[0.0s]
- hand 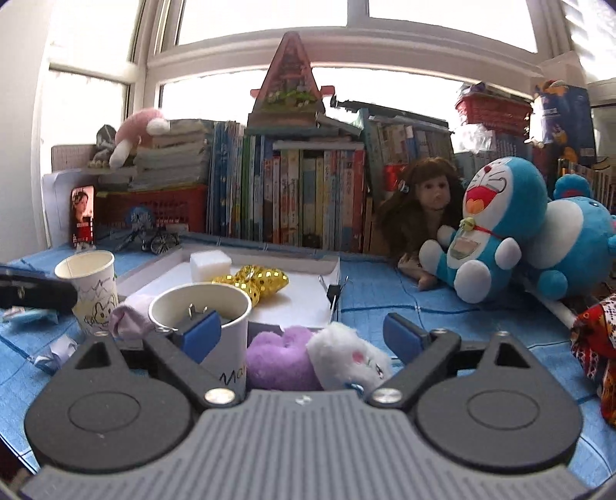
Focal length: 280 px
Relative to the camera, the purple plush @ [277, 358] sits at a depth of 221 millimetres.
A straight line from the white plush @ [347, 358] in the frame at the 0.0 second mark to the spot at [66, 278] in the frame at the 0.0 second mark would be 269 millimetres long.
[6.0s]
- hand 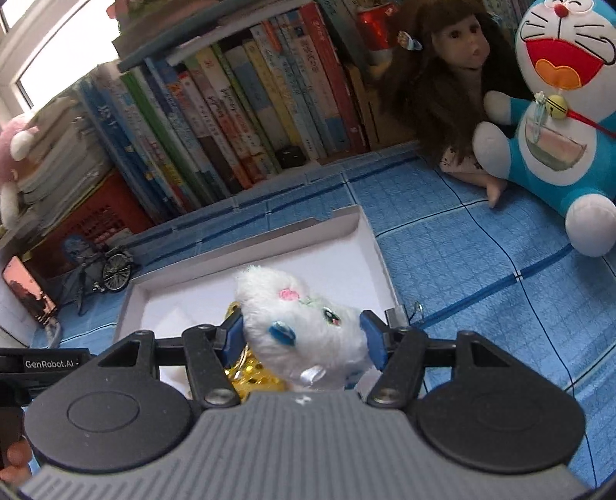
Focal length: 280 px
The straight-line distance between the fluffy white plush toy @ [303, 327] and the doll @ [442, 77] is 296 millimetres.
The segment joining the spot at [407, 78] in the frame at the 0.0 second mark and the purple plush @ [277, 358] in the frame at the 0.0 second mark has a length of 820 millimetres.
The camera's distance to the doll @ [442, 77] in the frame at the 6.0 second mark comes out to 248 millimetres.
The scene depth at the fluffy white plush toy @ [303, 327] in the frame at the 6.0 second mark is 122 millimetres.
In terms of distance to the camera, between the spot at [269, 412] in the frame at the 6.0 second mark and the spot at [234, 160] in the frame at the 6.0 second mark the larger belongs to the spot at [234, 160] in the frame at the 6.0 second mark.
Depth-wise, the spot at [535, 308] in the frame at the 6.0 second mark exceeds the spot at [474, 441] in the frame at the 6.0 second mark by 137 millimetres.
